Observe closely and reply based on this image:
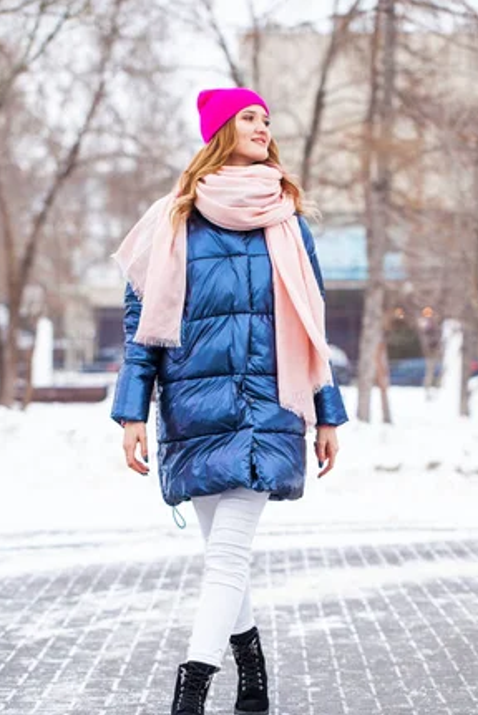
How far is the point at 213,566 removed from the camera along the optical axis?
4.76 metres

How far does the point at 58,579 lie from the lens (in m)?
8.41

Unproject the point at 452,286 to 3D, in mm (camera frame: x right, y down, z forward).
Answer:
(3938, -1317, 28628)

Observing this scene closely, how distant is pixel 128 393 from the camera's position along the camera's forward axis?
476 centimetres

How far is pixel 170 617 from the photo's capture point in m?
7.14

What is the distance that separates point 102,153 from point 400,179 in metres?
5.64

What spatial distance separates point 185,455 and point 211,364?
0.96 feet

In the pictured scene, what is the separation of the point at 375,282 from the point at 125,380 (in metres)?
16.7

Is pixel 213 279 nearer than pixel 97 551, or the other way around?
pixel 213 279

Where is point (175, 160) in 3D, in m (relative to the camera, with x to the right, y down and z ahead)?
(-1.15, -3.55, 27.94)

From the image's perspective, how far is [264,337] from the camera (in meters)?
4.77

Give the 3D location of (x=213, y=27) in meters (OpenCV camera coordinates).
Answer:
(-0.36, -4.63, 21.84)

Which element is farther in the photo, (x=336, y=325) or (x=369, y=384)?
(x=336, y=325)

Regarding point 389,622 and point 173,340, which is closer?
point 173,340

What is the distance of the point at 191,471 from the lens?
4697 mm

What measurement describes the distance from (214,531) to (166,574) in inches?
153

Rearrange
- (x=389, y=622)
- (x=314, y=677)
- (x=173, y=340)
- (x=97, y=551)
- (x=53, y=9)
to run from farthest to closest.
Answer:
1. (x=53, y=9)
2. (x=97, y=551)
3. (x=389, y=622)
4. (x=314, y=677)
5. (x=173, y=340)

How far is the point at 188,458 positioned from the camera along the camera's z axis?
4721 mm

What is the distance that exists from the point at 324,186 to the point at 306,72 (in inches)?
205

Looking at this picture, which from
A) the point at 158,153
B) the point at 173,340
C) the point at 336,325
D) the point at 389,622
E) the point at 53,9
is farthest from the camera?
the point at 336,325

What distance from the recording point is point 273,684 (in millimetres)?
5679

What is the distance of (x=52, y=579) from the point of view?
331 inches

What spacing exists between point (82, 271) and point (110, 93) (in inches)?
1019
